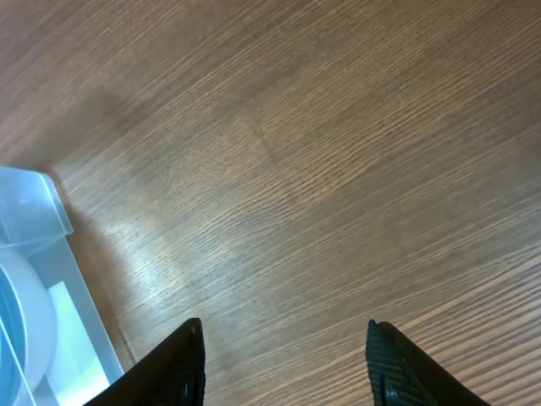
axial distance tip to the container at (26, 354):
145mm
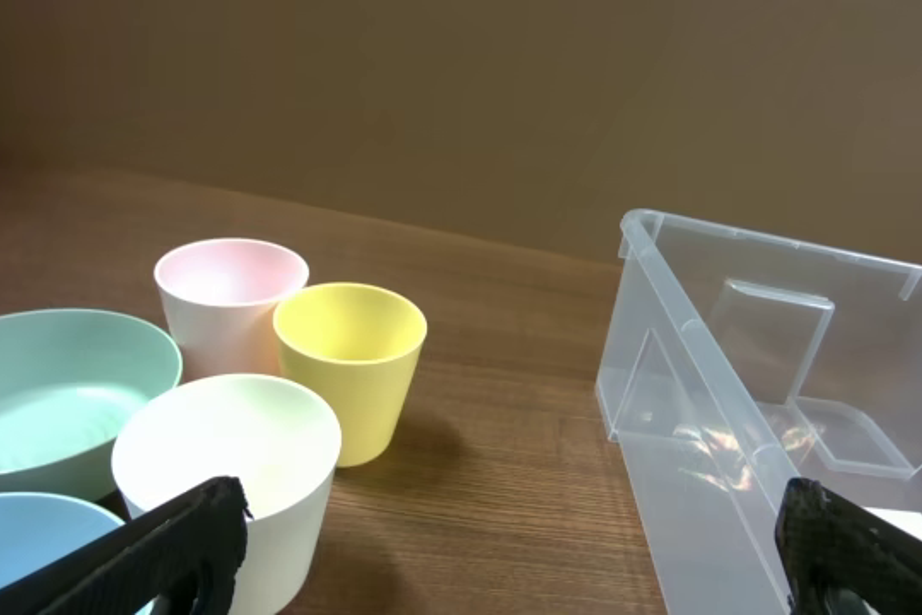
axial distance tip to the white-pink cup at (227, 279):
223mm
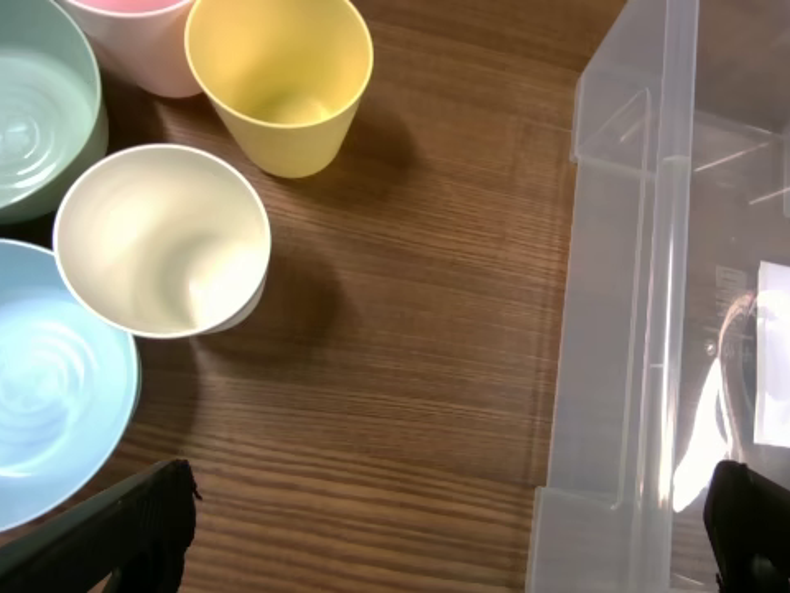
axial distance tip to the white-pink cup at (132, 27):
179mm
